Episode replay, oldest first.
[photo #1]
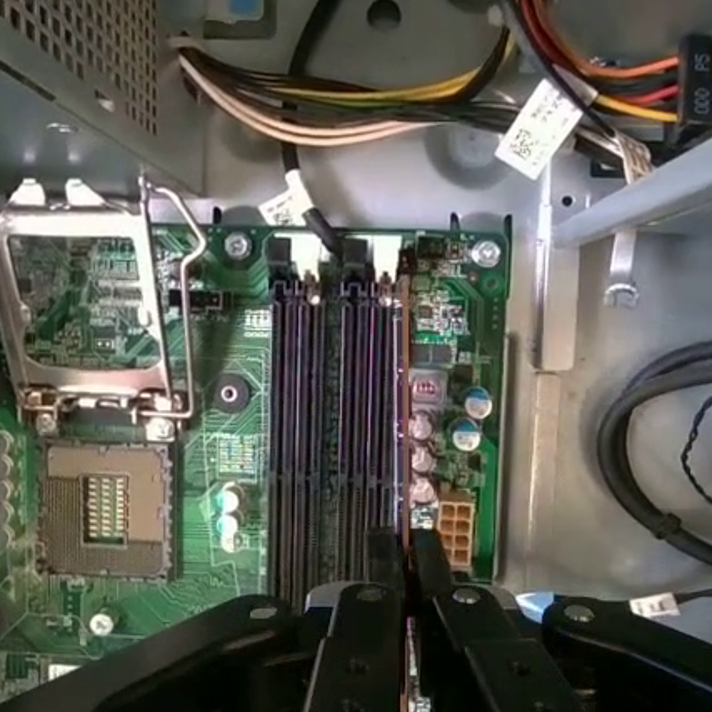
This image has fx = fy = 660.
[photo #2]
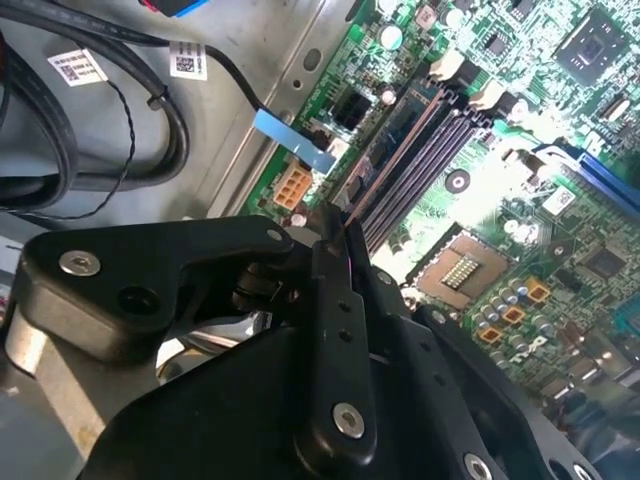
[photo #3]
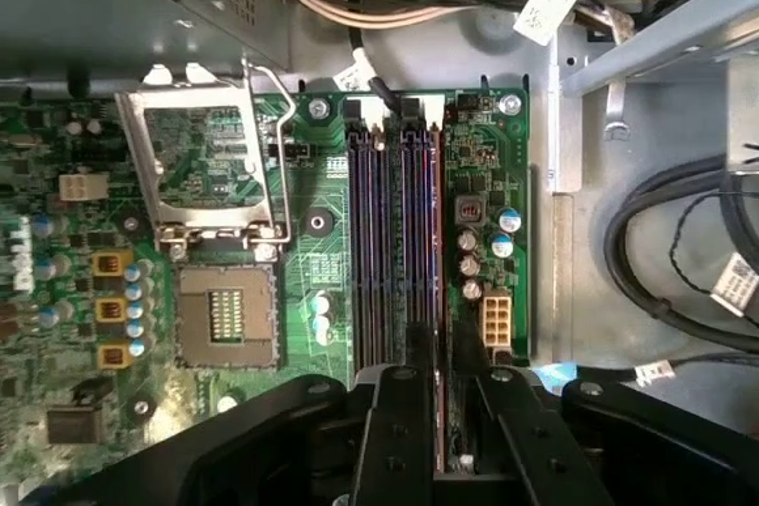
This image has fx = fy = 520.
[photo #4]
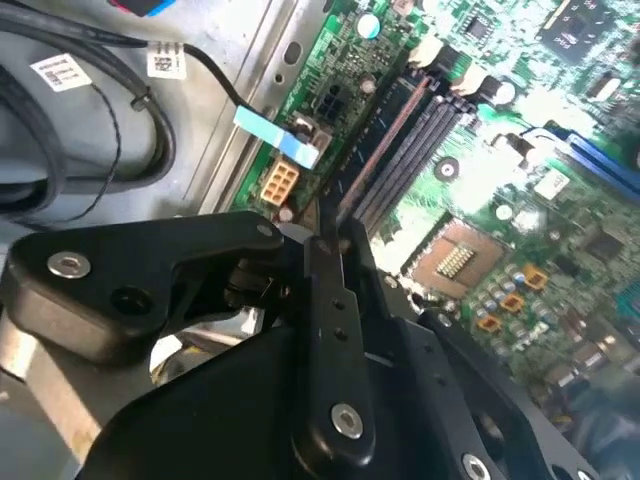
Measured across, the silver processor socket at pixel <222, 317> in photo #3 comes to 4.0 cm.
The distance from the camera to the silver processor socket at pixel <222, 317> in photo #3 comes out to 20.3 cm.
